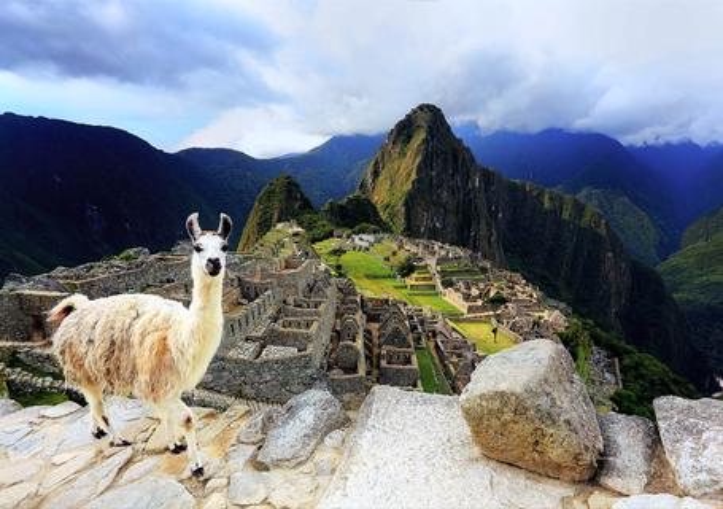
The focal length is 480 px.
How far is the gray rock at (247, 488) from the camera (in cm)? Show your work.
Edges: (227, 490), (268, 489)
Physical size ≈ 28.7 cm
Size in pixels = √((268 - 227)² + (490 - 489)²) = 41 px
Distance = focal length × physical size / size in pixels = 480 × 28.7 / 41 = 336.0 cm
